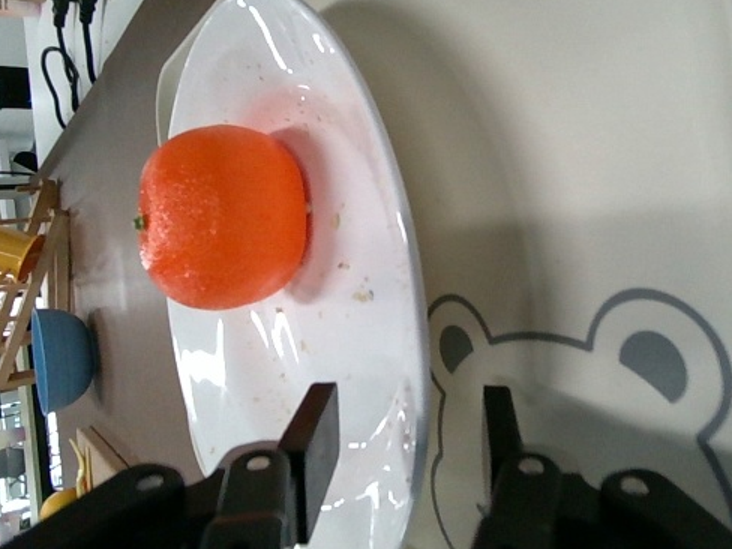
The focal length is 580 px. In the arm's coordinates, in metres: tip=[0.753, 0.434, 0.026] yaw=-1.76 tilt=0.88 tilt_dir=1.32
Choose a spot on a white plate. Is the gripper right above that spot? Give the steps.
White plate: at (267, 66)
Going straight down, the gripper lands at: (411, 419)
Gap right in the image ≈ -0.096 m
Gap up in the image ≈ 0.112 m
Image right, in the arm's axes = (cos(yaw), sin(yaw)) = (cos(-1.76), sin(-1.76)) = (-0.188, -0.982)
Image up, in the arm's axes = (-sin(yaw), cos(yaw)) = (0.982, -0.188)
Move = gap right × image right + gap up × image up = -0.096 × (-0.188, -0.982) + 0.112 × (0.982, -0.188) = (0.128, 0.073) m
New position = tip + move = (0.753, 0.434) + (0.128, 0.073) = (0.881, 0.507) m
Distance to move = √(0.128² + 0.073²) = 0.147 m
Lined up (within 0.02 m)? 0.147 ≥ 0.02, so no
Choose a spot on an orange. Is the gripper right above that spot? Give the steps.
Orange: at (221, 224)
Going straight down, the gripper lands at: (411, 419)
Gap right in the image ≈ -0.085 m
Gap up in the image ≈ 0.052 m
Image right, in the arm's axes = (cos(yaw), sin(yaw)) = (cos(-1.76), sin(-1.76)) = (-0.188, -0.982)
Image up, in the arm's axes = (-sin(yaw), cos(yaw)) = (0.982, -0.188)
Move = gap right × image right + gap up × image up = -0.085 × (-0.188, -0.982) + 0.052 × (0.982, -0.188) = (0.067, 0.074) m
New position = tip + move = (0.753, 0.434) + (0.067, 0.074) = (0.820, 0.508) m
Distance to move = √(0.067² + 0.074²) = 0.100 m
Lined up (within 0.02 m)? 0.100 ≥ 0.02, so no
